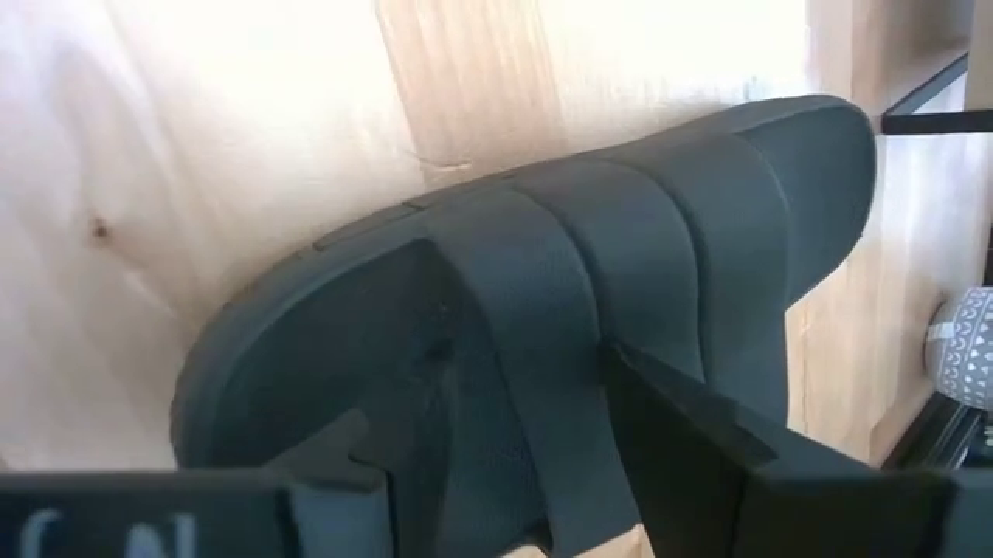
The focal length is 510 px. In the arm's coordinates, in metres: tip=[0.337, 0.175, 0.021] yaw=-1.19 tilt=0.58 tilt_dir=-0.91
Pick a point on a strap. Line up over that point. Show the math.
Strap: at (536, 295)
Spot straight below the gripper: (543, 363)
Error right in the image ~ -0.004 m
Error up in the image ~ 0.016 m
Image right, in the arm's axes = (cos(yaw), sin(yaw)) = (cos(-1.19), sin(-1.19)) = (0.372, -0.928)
Image up, in the arm's axes = (-sin(yaw), cos(yaw)) = (0.928, 0.372)
Move = error right * image right + error up * image up = -0.004 * (0.372, -0.928) + 0.016 * (0.928, 0.372) = (0.013, 0.010) m
New position = tip + move = (0.337, 0.175) + (0.013, 0.010) = (0.350, 0.185) m
Distance to move = sqrt(0.013**2 + 0.010**2) = 0.016 m
Already lined up (within 0.02 m)? 0.016 < 0.02, so yes
